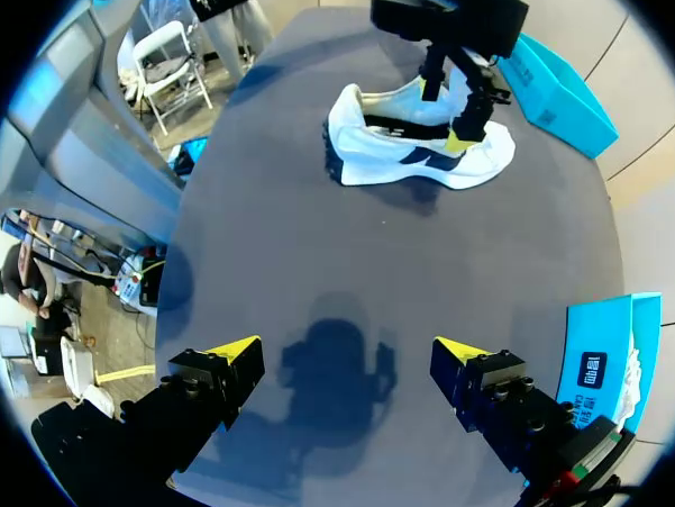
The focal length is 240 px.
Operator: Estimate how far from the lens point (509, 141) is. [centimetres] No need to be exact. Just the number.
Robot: 25
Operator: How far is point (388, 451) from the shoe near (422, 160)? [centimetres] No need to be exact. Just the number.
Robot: 37
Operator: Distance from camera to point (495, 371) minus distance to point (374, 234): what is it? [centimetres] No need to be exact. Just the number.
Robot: -22
